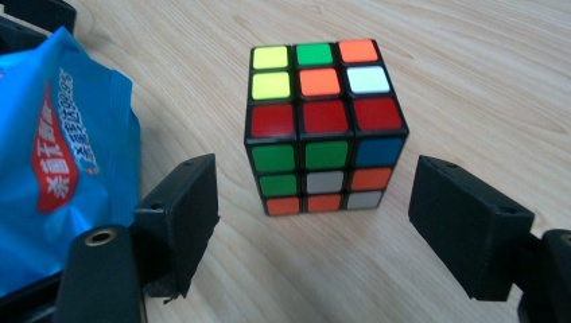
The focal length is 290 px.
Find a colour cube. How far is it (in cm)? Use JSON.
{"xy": [326, 131], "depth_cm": 9.8}
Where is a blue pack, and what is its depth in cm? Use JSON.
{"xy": [70, 146], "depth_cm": 9.9}
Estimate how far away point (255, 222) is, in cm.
14.1
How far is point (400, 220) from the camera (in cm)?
13.7
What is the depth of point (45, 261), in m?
0.076
